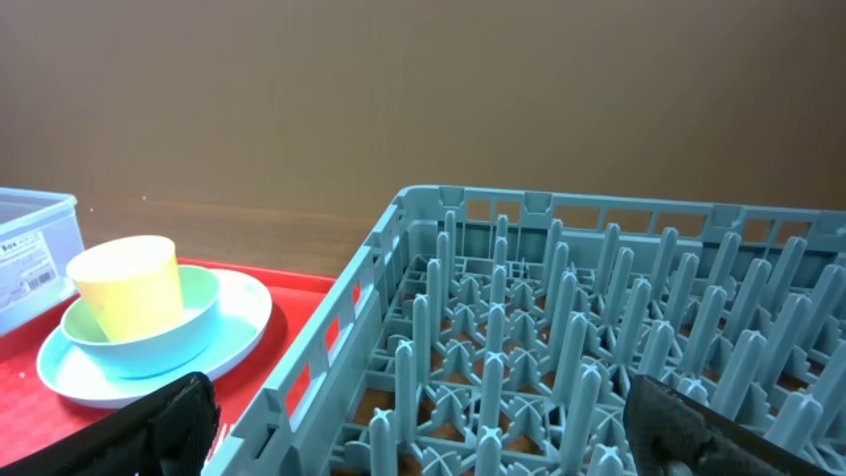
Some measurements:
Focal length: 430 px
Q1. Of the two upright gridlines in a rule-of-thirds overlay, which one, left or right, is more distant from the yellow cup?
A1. right

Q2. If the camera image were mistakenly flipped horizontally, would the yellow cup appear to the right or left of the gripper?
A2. right

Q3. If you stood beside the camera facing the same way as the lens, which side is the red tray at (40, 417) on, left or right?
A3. left

